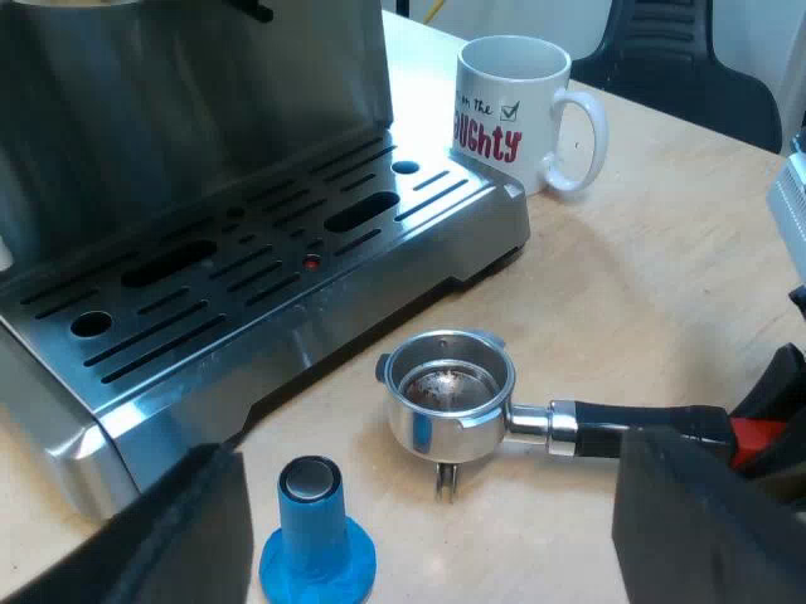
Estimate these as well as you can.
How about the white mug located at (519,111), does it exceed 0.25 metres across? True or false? False.
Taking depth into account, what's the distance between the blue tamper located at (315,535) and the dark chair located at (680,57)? 1.051 metres.
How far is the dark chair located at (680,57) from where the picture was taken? 1.134 metres.
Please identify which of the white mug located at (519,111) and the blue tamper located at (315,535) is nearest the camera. The blue tamper.
